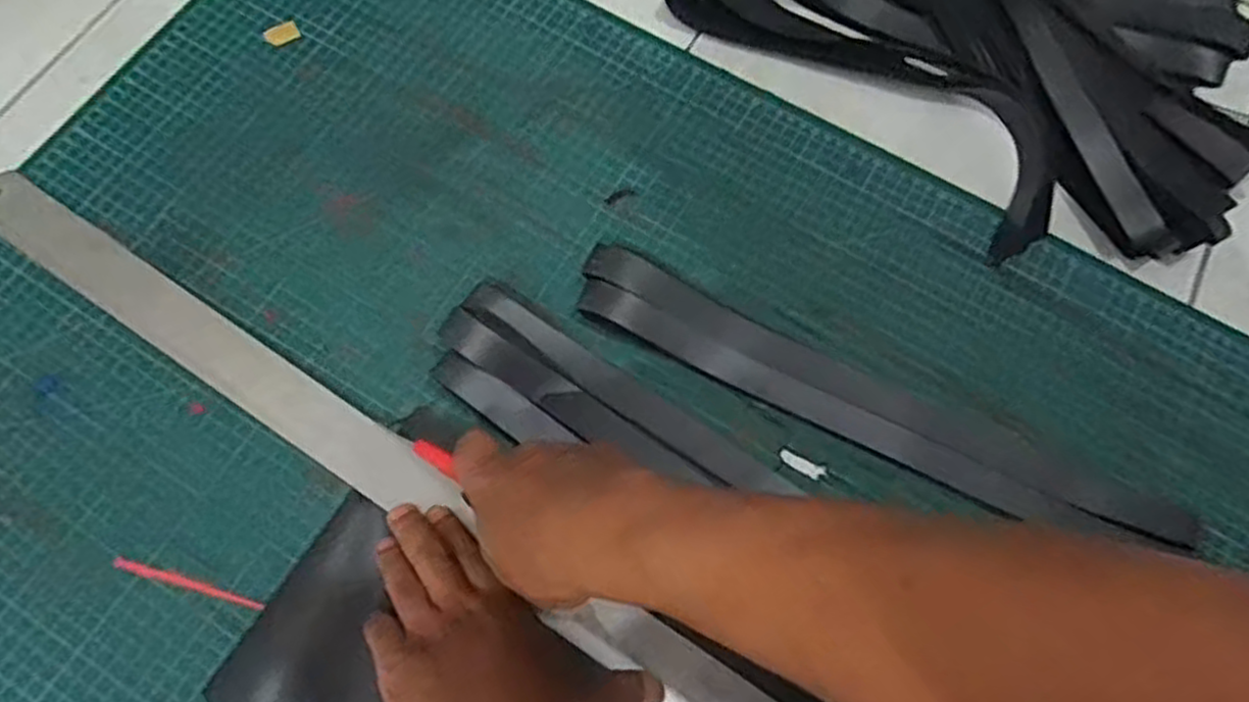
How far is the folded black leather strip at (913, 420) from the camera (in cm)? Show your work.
Edges: (583, 263), (1191, 549)
Real size ≈ 42.3 cm
Size in pixels = √((1191 - 583)² + (549 - 263)²) = 672 px
Focal length ≈ 750 px
Depth = focal length × real size / size in pixels = 750 × 42.3 / 672 = 47.2 cm
